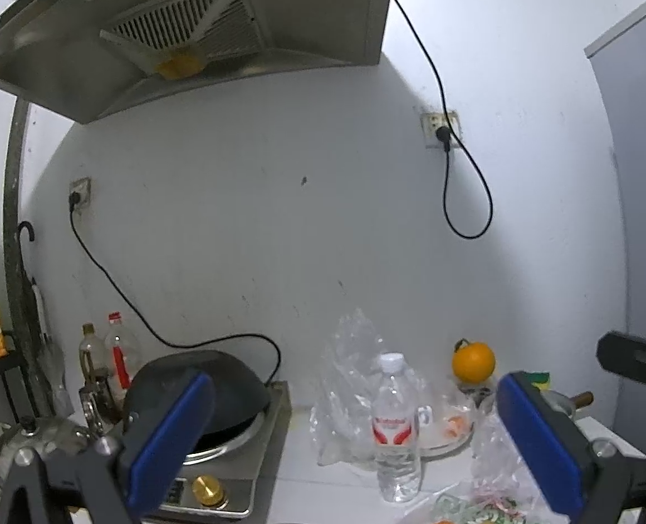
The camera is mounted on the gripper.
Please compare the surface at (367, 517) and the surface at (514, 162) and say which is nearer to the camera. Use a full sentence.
Comparing the surface at (367, 517) with the surface at (514, 162), the nearer to the camera is the surface at (367, 517).
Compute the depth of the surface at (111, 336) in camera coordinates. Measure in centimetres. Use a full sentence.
In this image, the depth of the surface at (111, 336) is roughly 68.2 cm.
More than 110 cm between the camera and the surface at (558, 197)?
No.
